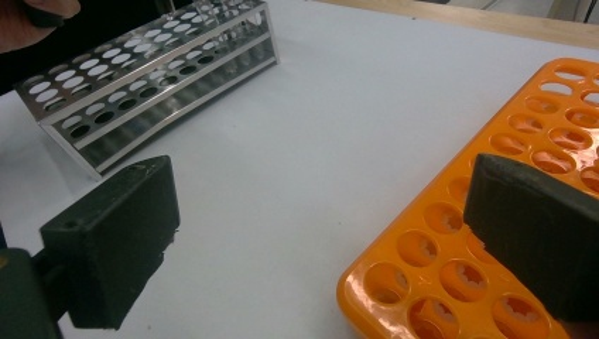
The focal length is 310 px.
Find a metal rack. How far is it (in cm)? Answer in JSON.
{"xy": [190, 40], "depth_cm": 29.4}
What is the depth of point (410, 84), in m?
0.310
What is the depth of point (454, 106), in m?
0.276
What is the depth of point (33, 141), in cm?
35.3
